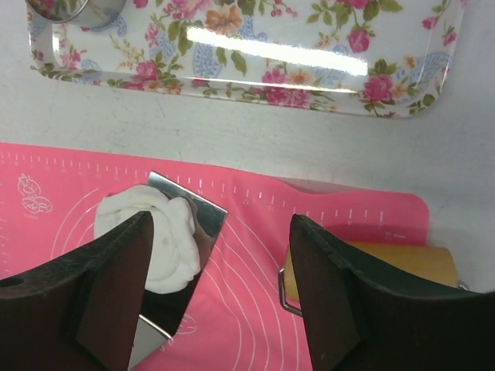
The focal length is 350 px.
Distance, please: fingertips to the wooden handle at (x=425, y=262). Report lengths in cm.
12.4
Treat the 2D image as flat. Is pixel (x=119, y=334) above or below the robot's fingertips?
below
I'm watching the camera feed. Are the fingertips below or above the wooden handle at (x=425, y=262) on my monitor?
above
